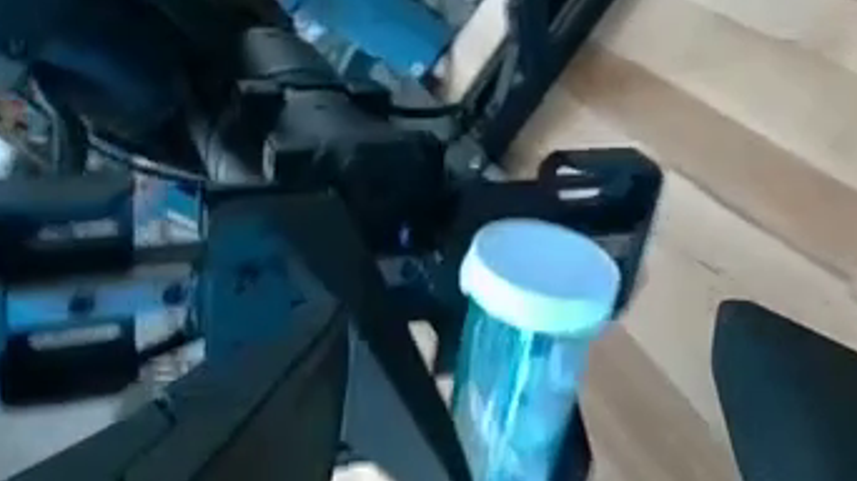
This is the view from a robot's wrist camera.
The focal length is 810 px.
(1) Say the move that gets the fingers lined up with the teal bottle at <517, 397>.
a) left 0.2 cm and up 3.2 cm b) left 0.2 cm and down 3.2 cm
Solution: b) left 0.2 cm and down 3.2 cm
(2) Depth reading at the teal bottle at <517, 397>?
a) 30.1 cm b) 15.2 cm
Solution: b) 15.2 cm
